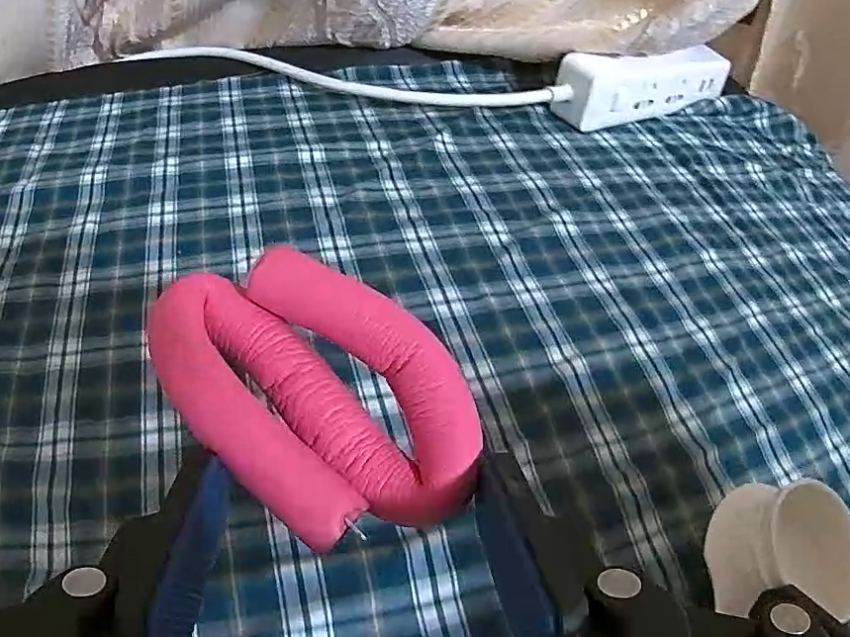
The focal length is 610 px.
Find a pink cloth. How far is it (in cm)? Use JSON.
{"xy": [316, 463], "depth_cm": 11.6}
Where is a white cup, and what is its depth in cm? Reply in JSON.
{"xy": [794, 534], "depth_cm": 13.4}
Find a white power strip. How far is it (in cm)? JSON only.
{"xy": [613, 88], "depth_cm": 34.6}
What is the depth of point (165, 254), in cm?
25.8
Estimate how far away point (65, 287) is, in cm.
24.2
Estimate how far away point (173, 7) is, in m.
0.350
